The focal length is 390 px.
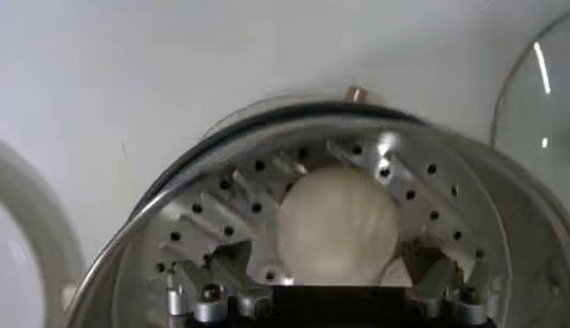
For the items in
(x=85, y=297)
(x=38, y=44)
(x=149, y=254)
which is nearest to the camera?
(x=85, y=297)

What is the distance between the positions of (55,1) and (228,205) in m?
0.249

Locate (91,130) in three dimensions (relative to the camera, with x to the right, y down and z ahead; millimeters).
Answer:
(-179, -31, 371)

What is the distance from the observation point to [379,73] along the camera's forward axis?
1.260ft

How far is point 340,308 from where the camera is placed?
6.08 inches

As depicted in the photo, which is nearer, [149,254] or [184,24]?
[149,254]

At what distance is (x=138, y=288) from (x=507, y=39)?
40.9cm

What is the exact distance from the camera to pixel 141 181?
38.5 cm

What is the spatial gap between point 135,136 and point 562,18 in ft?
1.480

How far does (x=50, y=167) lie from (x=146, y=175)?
85 millimetres

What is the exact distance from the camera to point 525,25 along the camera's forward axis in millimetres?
387

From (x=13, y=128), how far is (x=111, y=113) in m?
0.086

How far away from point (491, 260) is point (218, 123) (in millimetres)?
263

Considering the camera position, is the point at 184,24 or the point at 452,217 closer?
the point at 452,217

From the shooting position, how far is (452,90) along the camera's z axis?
15.56 inches

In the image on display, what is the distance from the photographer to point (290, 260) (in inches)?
9.08

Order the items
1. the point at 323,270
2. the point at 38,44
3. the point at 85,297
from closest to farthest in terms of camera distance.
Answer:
the point at 85,297 → the point at 323,270 → the point at 38,44

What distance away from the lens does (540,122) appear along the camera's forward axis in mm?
410

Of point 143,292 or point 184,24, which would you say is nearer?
point 143,292

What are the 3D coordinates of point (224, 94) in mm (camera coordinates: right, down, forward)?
(-57, -66, 375)

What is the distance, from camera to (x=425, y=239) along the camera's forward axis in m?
0.271

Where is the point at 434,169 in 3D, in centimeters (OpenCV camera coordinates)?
(10.2, 0.4, 25.9)

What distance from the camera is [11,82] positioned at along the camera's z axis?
0.355m
